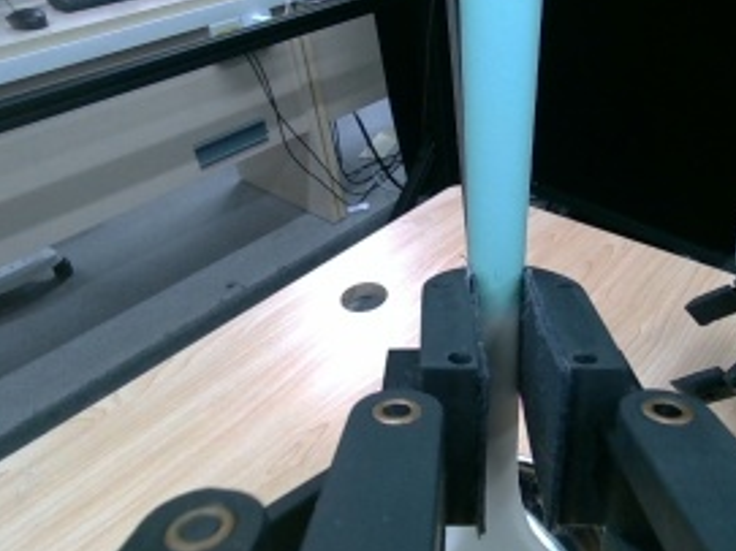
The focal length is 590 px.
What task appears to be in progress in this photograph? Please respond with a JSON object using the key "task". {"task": "A robotic gripper is grasping an upright object by its long handle over a table."}
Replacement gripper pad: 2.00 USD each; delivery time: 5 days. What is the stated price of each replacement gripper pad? The stated price of each replacement gripper pad is 2.00 USD.
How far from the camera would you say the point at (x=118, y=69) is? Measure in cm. 110.2 centimeters.
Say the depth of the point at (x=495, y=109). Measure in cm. 8.1 centimeters.
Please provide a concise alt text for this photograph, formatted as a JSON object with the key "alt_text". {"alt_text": "A black robotic gripper holding a light blue and grey handle above a light wooden table in an indoor workspace."}
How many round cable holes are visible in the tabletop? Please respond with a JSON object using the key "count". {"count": 1}
